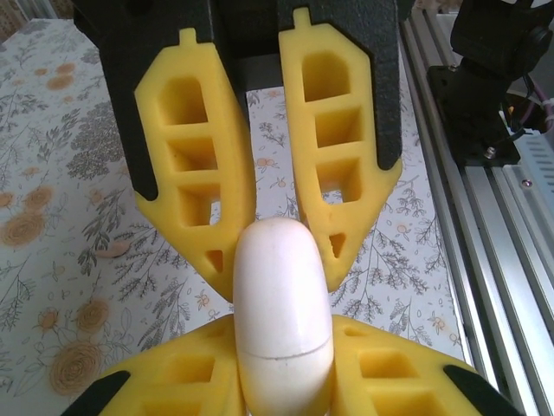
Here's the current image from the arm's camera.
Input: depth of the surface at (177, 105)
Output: About 8.2 centimetres
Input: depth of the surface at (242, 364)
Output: About 6.5 centimetres
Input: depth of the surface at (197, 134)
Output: About 7.8 centimetres
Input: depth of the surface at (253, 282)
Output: About 6.8 centimetres
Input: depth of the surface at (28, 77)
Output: About 53.2 centimetres
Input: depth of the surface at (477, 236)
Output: About 33.3 centimetres
